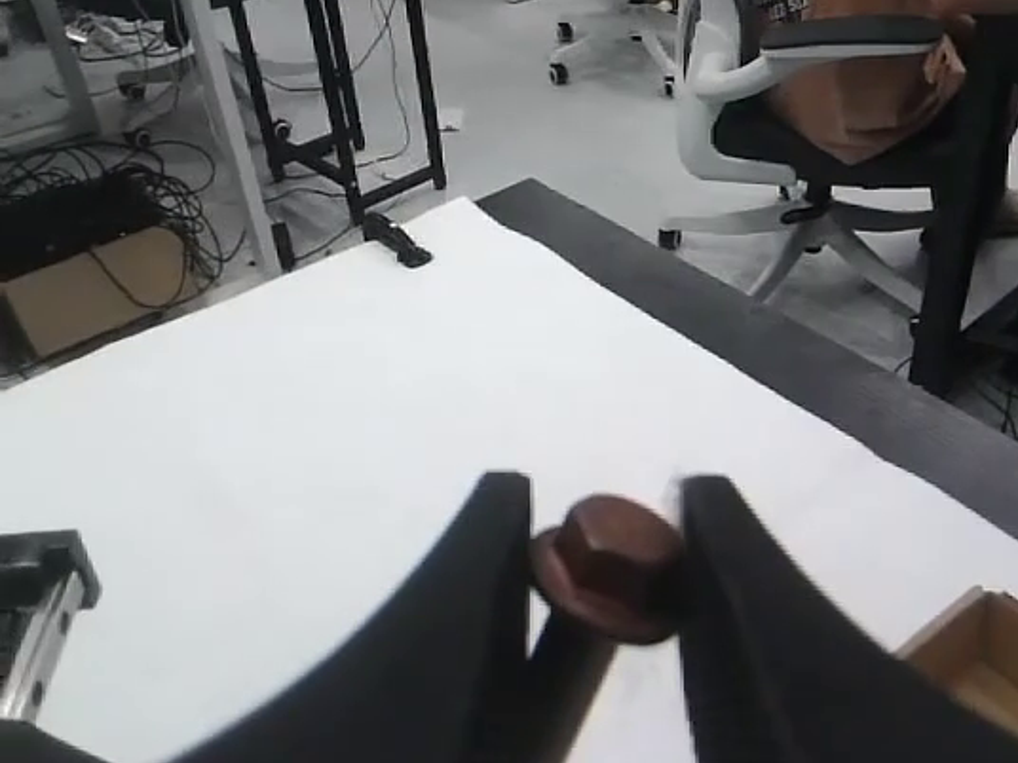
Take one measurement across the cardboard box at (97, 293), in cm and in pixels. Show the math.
Real size ~ 15.5 cm
Edges: (83, 254), (112, 330)
Size in the image = sqrt((112 - 83)**2 + (330 - 254)**2) = 81 px
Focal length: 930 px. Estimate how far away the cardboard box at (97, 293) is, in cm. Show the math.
Depth = focal length * real size / size in the image = 930 * 15.5 / 81 = 178.0 cm
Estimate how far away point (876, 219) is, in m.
1.955
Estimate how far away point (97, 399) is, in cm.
59.6
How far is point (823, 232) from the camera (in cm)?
189.7
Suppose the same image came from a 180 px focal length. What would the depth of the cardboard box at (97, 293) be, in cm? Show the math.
Depth = focal length * real size / size in the image = 180 * 15.5 / 81 = 34.4 cm
